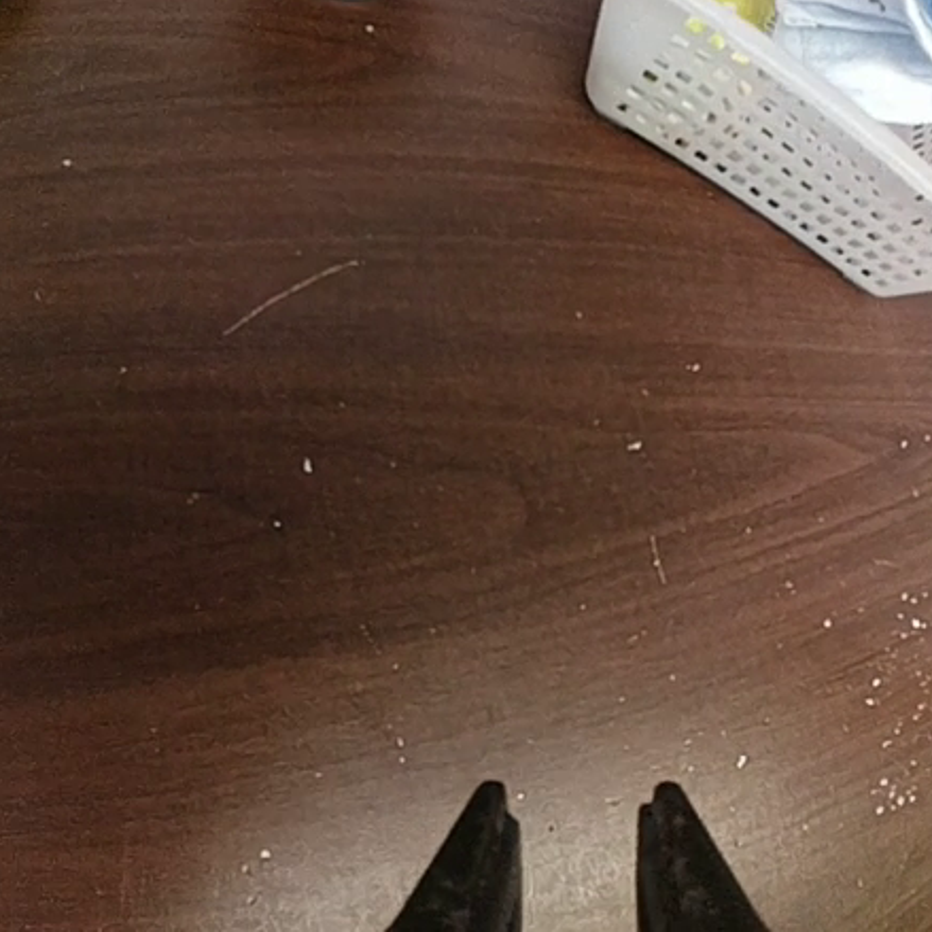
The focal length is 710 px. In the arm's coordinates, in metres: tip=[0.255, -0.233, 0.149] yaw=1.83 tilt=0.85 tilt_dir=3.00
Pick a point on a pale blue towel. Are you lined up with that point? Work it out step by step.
Pale blue towel: at (920, 13)
Going straight down, the gripper lands at: (404, 739)
Gap right in the picture: about 0.127 m
Gap up in the picture: about 0.236 m
Picture right, in the arm's axes = (cos(yaw), sin(yaw)) = (cos(1.83), sin(1.83)) = (-0.256, 0.967)
Picture up, in the arm's axes = (-sin(yaw), cos(yaw)) = (-0.967, -0.256)
Move = gap right * picture right + gap up * picture up = 0.127 * (-0.256, 0.967) + 0.236 * (-0.967, -0.256) = (-0.261, 0.062) m
Target = tip + move = (0.255, -0.233) + (-0.261, 0.062) = (-0.006, -0.171) m
Length of the move = sqrt((-0.261)^2 + 0.062^2) = 0.268 m
Lined up (within 0.02 m)? 0.268 >= 0.02, so no
